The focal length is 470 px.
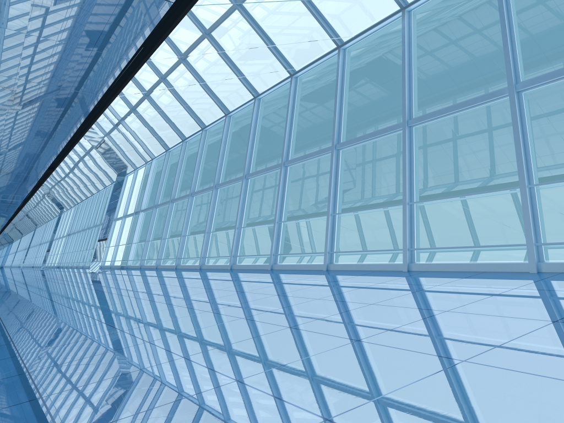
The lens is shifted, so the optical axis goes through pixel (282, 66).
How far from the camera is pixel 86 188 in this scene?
83.6ft

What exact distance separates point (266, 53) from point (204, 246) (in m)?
7.24

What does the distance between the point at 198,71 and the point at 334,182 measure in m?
3.43

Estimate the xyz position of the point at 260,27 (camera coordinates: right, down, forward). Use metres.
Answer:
(-0.34, -0.61, 7.39)

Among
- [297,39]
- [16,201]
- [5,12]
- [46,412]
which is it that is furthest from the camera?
[16,201]

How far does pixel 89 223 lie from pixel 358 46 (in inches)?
1352

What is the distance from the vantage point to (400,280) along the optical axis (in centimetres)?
607

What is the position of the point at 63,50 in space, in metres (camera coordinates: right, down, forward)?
(-3.24, -0.23, 6.93)

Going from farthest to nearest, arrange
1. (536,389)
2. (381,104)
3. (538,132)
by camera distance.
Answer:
(538,132)
(381,104)
(536,389)

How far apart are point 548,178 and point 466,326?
199ft

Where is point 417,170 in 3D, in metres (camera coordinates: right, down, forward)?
(14.79, 11.36, 50.81)

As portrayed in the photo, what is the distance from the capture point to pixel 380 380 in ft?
8.55

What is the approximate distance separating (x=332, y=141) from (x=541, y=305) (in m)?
5.86

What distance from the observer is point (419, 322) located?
12.4ft

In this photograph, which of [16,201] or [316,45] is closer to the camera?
[316,45]

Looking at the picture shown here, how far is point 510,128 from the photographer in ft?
185

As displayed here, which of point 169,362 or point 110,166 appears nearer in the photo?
point 169,362

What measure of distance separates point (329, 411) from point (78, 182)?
2158 cm

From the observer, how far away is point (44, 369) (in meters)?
3.94

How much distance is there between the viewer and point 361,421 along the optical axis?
84.2 inches

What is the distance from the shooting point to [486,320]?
3563 mm

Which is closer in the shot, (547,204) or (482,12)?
(547,204)

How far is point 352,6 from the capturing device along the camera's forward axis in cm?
780
